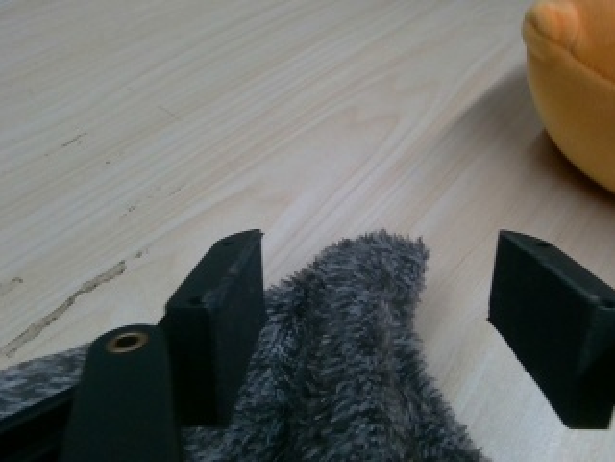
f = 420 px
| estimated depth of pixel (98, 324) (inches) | 6.1 |
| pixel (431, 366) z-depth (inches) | 5.5 |
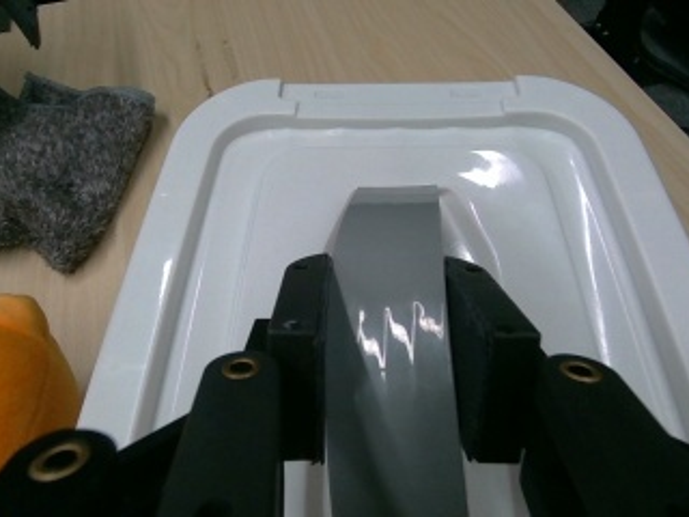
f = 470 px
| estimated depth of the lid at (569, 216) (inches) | 6.7 |
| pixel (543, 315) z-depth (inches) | 5.7 |
